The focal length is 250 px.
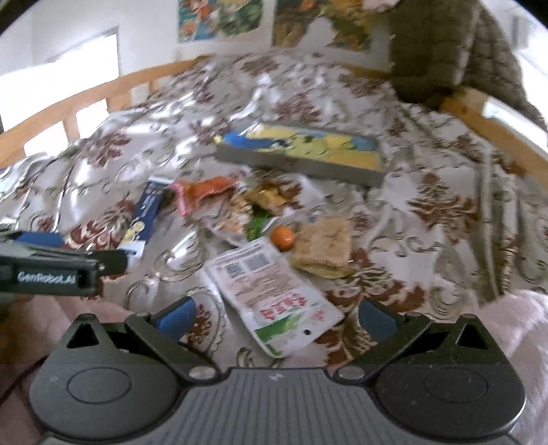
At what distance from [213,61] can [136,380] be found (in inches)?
53.24

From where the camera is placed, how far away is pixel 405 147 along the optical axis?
0.576 meters

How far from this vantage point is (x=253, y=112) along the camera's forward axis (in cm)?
75.0

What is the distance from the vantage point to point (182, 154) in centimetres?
50.3

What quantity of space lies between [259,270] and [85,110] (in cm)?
66.5

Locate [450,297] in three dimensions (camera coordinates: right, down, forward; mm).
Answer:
(220, 76, 263)

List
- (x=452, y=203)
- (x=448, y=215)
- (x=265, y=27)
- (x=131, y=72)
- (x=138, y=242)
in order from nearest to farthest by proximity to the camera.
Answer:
(x=138, y=242)
(x=448, y=215)
(x=452, y=203)
(x=265, y=27)
(x=131, y=72)

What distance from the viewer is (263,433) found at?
0.037m

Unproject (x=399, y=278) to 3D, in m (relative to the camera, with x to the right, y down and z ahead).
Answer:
(0.150, 0.049, 0.287)

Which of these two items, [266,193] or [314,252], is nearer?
[314,252]

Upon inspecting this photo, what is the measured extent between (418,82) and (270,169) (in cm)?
78.2

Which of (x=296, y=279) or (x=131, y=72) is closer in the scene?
(x=296, y=279)

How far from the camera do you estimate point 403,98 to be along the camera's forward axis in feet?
2.789

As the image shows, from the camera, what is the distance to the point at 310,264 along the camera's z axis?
1.036ft

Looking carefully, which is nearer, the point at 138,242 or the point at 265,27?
the point at 138,242

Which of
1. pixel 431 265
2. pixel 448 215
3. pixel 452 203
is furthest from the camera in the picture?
pixel 452 203

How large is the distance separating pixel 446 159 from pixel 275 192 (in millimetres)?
437

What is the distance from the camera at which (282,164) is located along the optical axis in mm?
487

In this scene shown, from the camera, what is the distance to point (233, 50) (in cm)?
111.4

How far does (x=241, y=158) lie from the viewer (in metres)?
0.501

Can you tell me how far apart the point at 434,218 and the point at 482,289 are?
16.3 cm

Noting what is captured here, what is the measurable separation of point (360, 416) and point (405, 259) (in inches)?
12.87

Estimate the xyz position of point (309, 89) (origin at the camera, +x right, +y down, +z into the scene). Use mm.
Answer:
(113, -539, 801)
